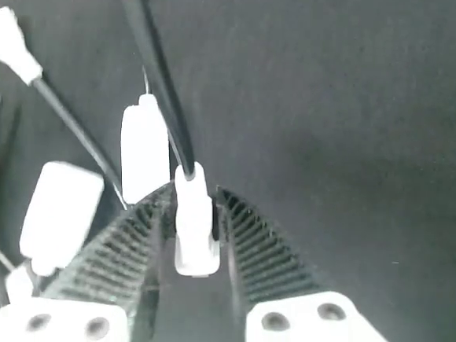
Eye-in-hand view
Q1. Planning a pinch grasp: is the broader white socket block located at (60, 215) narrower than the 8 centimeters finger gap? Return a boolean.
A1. True

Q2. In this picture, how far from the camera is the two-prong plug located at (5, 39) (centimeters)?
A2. 19.9 centimeters

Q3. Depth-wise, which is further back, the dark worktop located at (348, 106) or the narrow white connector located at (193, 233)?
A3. The dark worktop

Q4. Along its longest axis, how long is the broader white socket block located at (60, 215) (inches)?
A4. 2.4 inches

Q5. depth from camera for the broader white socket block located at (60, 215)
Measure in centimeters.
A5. 18.7 centimeters

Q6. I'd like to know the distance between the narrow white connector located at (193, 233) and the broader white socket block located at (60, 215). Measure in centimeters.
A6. 10.0 centimeters

